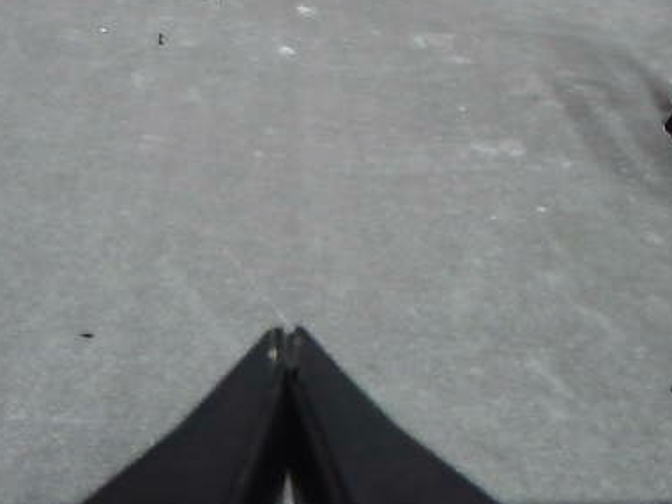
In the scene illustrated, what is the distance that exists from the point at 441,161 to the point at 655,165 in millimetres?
134

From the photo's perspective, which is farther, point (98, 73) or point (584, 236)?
point (98, 73)

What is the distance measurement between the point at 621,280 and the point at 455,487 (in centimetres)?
30.6

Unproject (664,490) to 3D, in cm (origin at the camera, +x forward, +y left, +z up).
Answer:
(28.0, -10.7, -7.8)

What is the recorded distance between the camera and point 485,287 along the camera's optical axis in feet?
1.129

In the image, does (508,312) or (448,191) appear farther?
(448,191)

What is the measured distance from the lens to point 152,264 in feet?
1.019

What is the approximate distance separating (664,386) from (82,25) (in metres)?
0.356

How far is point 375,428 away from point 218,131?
315mm

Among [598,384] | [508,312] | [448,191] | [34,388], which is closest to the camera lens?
[34,388]

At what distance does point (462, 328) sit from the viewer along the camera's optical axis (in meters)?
0.322

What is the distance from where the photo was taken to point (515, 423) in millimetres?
289

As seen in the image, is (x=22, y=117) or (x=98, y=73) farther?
(x=98, y=73)

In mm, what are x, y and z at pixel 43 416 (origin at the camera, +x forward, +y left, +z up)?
(247, 90, -51)

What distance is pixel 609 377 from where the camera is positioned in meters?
0.318

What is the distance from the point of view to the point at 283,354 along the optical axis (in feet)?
0.392

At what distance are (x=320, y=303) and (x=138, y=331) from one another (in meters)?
0.072

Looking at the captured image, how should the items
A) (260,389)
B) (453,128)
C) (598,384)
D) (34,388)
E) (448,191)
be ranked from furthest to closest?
(453,128) → (448,191) → (598,384) → (34,388) → (260,389)

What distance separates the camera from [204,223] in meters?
0.336

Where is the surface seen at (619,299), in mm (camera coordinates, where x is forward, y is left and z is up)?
(359, -122, -20)

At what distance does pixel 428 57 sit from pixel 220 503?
0.470 m

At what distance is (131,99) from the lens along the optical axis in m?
0.403

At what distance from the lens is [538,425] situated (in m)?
0.291
